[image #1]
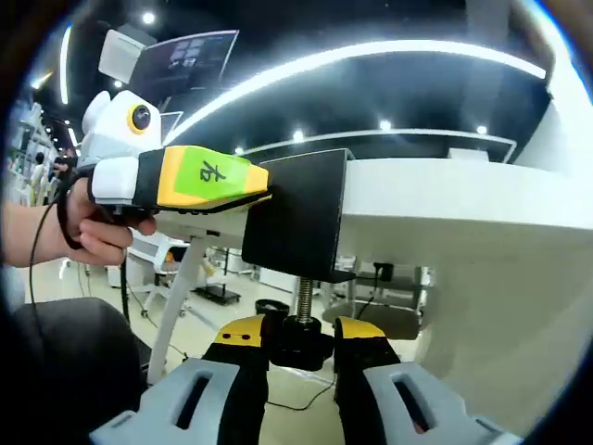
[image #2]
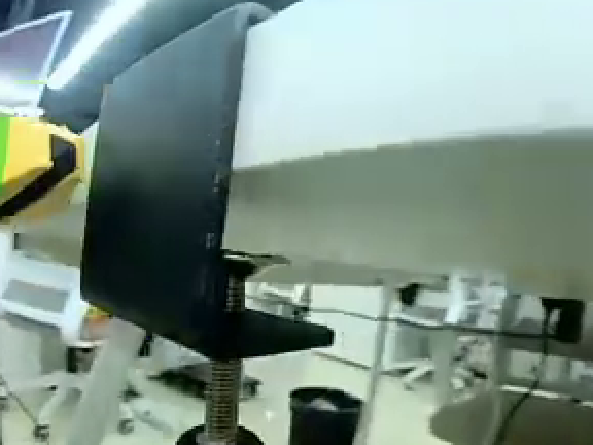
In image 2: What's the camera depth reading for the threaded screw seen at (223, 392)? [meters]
0.09 m
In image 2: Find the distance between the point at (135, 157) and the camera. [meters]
0.08 m
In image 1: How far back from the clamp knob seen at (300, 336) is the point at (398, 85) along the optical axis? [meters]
1.83 m
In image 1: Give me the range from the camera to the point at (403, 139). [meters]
2.92 m
